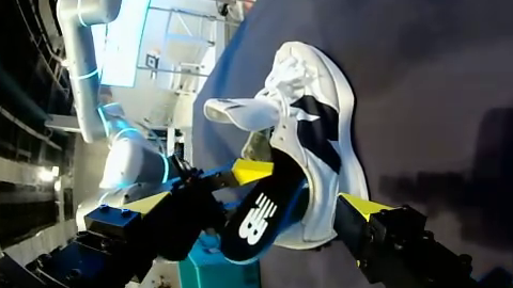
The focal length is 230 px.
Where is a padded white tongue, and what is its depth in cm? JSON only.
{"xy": [253, 114], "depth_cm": 22.7}
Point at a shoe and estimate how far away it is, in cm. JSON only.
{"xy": [306, 100], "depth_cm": 26.3}
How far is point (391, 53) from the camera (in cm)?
21.9
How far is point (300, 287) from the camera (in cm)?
29.6
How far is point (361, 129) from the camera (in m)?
0.254
